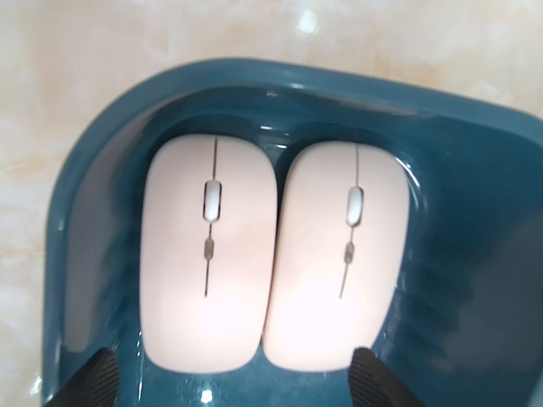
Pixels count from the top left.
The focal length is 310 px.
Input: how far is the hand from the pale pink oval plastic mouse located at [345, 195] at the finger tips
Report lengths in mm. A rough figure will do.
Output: 74
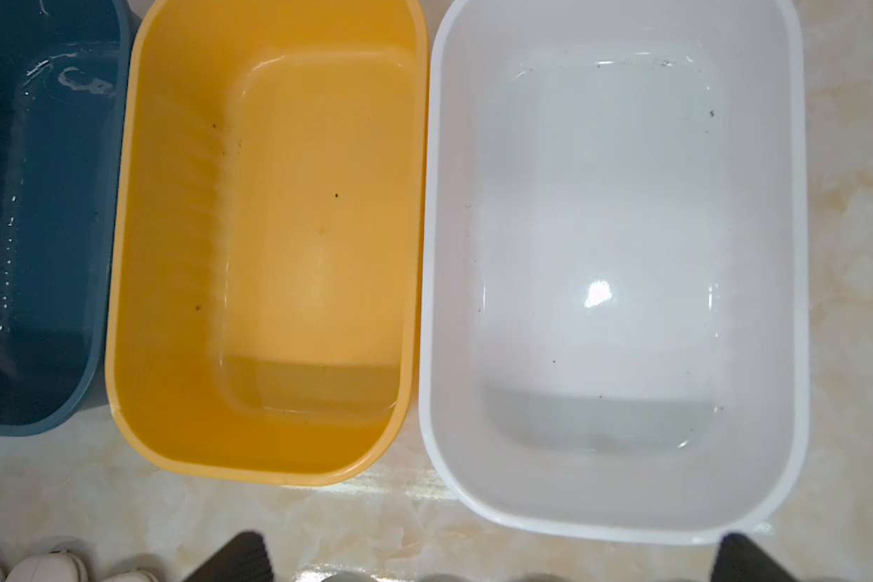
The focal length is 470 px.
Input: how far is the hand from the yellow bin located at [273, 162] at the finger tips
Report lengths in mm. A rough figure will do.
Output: 282
